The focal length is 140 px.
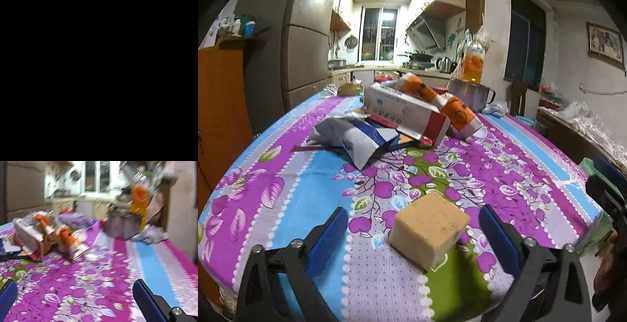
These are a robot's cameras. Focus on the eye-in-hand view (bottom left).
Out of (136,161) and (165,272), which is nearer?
(165,272)

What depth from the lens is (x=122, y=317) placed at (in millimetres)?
175

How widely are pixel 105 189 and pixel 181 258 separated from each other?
136.57 inches

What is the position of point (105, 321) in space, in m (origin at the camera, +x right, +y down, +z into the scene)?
(0.012, 0.104, 0.168)

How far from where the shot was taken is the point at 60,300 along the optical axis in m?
0.195

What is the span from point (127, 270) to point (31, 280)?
0.195 meters

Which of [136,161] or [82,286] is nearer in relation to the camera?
[82,286]

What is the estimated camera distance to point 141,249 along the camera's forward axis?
0.425 m

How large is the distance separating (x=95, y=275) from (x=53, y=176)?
3.191 meters

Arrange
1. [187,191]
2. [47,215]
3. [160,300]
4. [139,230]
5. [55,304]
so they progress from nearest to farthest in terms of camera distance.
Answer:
[160,300] → [55,304] → [47,215] → [139,230] → [187,191]

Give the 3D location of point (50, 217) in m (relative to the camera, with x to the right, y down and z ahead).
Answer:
(-0.140, -0.071, 0.398)

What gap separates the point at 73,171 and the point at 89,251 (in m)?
3.463

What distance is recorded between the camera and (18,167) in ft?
2.711

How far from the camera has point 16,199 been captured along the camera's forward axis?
0.889 metres

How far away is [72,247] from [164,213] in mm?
1408

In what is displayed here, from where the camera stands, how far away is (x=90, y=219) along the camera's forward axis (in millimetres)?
606

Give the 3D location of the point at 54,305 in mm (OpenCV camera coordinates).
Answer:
(-62, 92, 184)

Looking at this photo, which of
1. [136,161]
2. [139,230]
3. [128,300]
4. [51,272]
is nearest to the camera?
[128,300]

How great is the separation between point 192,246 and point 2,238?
72.60 inches

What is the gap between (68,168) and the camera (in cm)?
325.0

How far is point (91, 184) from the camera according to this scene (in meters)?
3.514

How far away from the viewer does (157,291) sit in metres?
0.234

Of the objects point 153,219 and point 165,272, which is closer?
point 165,272
